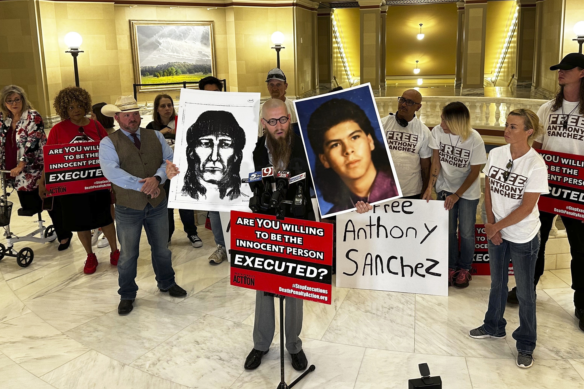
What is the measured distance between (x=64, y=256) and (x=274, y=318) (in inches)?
153

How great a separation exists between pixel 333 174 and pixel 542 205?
2.11 meters

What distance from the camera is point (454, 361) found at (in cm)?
422

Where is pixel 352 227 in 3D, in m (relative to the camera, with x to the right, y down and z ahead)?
(0.65, 0.35, 5.59)

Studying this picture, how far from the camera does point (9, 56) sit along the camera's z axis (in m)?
15.8

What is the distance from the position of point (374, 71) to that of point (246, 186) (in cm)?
2043

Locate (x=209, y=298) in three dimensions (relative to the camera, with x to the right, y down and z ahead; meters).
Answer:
(-0.88, 1.11, 5.57)

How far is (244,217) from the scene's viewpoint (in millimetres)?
3790

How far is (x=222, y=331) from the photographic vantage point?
4874 mm

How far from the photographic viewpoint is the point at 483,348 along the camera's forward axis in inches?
174

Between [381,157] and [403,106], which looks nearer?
[381,157]

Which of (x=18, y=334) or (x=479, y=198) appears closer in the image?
(x=18, y=334)

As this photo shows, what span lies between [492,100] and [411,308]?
12065 mm

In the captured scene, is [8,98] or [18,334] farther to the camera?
[8,98]

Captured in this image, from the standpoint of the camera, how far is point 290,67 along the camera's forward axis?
20.4 m

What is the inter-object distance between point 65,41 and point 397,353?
14161 mm

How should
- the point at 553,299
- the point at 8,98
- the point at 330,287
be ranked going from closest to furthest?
the point at 330,287, the point at 553,299, the point at 8,98

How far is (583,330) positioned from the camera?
4.58 meters

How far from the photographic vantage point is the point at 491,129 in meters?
15.0

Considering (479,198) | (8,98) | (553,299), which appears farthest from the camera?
(479,198)

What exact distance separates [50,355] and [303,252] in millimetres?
2597

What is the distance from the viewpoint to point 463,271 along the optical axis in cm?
560

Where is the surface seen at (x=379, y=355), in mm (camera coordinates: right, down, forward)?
(734, 1353, 4373)
